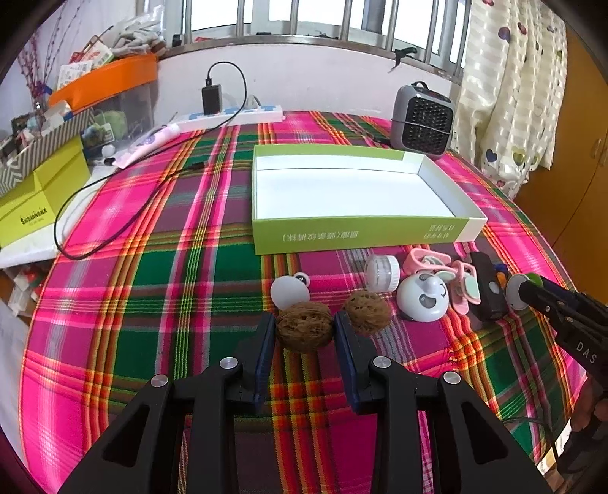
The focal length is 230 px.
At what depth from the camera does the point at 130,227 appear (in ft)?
0.65

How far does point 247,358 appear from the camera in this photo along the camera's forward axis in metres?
0.08

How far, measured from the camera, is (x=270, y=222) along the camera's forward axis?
158 mm

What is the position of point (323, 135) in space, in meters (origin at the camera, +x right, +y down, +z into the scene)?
(0.036, -0.221, 0.380)

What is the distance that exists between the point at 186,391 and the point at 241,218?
0.17m

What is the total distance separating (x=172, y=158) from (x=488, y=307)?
43.7 centimetres

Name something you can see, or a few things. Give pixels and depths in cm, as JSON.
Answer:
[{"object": "walnut", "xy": [304, 328], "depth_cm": 10.4}]

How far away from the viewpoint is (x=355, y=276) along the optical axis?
0.581ft

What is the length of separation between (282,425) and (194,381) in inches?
2.62

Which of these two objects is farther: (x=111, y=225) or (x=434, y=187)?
(x=434, y=187)

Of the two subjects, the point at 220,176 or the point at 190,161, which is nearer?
the point at 220,176

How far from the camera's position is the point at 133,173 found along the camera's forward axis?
0.896 ft

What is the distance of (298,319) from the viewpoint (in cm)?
10.7

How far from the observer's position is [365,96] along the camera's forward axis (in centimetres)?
54.1

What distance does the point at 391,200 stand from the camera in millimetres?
250

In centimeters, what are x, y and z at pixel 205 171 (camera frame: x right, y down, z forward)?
(-12.9, -11.4, 27.3)

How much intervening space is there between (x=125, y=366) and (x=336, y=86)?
0.71 metres

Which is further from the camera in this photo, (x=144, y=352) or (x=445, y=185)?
(x=445, y=185)
